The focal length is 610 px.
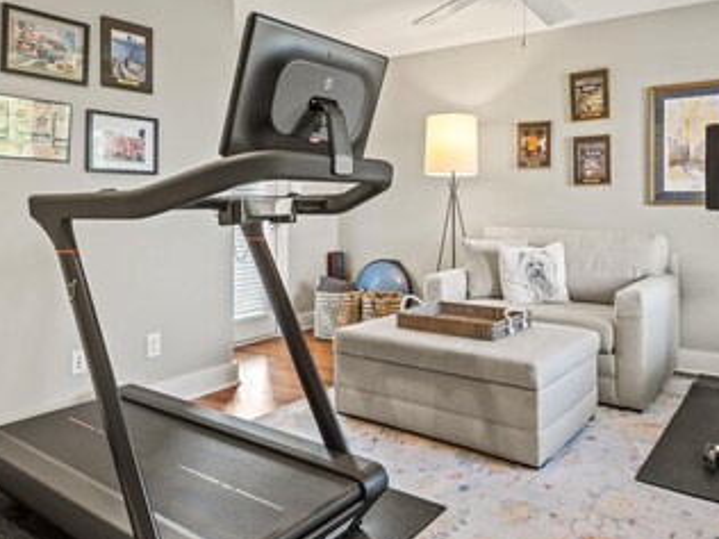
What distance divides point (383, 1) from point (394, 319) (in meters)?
2.04

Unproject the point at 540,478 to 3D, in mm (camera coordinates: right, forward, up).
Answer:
(752, 2553, -851)

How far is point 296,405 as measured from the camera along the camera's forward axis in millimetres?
3540

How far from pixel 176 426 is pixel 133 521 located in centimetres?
100

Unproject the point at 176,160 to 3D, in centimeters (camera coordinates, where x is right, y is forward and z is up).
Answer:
(-107, 357, 65)

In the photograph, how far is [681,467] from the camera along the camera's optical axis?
2.61m

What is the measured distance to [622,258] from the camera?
12.7ft

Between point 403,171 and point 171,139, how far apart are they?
2468 millimetres

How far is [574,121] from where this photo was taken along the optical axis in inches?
173

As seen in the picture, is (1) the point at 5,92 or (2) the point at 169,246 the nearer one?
(1) the point at 5,92

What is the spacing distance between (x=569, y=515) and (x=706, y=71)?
3073mm

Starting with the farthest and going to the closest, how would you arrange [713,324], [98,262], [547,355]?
[713,324] → [98,262] → [547,355]

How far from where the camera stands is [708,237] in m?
3.90

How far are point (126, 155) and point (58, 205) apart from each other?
1455 mm

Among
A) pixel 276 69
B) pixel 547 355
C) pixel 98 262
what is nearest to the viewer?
pixel 276 69

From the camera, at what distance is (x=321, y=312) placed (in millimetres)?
5175

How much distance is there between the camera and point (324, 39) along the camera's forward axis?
153cm

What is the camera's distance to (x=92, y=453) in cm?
243

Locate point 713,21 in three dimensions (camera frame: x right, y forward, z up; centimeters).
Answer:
(231, 375, 162)

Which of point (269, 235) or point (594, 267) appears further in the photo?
point (269, 235)

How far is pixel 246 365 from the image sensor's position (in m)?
4.44

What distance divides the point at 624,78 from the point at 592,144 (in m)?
0.50

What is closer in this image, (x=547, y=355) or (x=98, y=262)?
(x=547, y=355)
